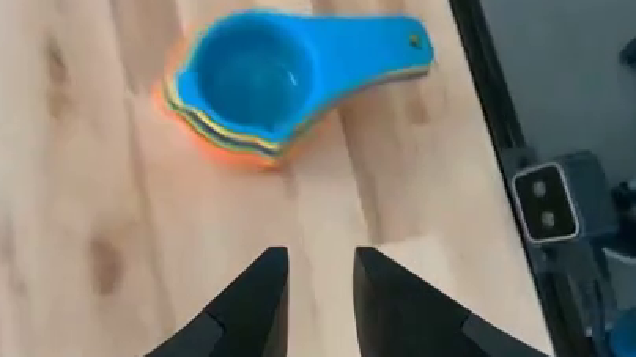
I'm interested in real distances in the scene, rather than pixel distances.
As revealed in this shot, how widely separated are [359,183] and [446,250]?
6.7 centimetres

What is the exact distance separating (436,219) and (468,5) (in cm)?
15.2

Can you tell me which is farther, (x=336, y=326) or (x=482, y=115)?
(x=482, y=115)

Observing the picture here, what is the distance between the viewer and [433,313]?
76 mm

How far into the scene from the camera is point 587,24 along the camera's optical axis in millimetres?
1339

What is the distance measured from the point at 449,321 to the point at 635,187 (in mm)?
1324

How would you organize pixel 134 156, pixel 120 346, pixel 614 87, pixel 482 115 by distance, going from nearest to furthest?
1. pixel 120 346
2. pixel 134 156
3. pixel 482 115
4. pixel 614 87

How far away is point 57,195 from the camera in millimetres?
287

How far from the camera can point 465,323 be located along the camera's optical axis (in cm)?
7.4

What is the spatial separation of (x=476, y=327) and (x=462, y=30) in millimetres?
315

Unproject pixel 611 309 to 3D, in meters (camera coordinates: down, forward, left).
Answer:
(0.073, 0.293, -0.162)

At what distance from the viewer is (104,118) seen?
30.1 centimetres

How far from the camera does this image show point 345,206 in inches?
12.33

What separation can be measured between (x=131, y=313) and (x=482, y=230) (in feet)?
0.709

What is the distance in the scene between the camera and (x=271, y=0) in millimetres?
335

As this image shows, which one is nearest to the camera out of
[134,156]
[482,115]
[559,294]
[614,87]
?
[134,156]

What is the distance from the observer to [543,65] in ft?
4.257

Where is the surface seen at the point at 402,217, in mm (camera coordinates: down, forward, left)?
(24, 318, -51)

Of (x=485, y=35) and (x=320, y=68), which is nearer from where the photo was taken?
(x=320, y=68)

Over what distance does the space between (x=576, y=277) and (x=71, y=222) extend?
297 mm

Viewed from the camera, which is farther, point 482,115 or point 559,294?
point 482,115

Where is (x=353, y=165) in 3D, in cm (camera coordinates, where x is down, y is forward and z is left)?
(-0.8, 32.0, -2.1)

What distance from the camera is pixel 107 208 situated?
29.0 centimetres
